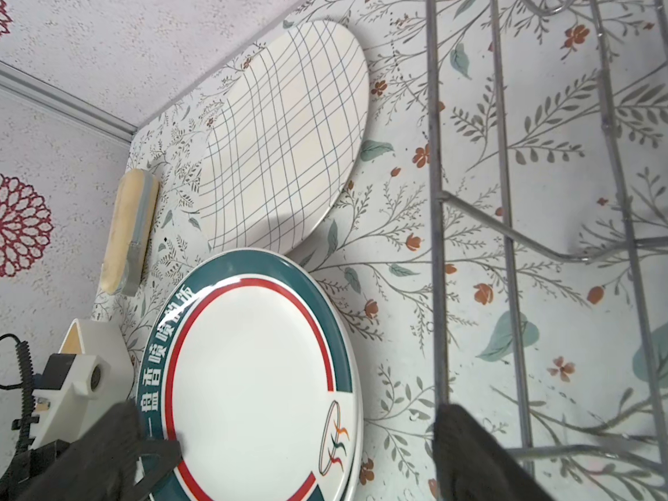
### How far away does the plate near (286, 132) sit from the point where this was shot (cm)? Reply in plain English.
About 41.7 centimeters from the camera.

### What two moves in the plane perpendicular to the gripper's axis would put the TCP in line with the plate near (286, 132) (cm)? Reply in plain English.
Shift 0.5 centimeters to the left and 3.2 centimeters down.

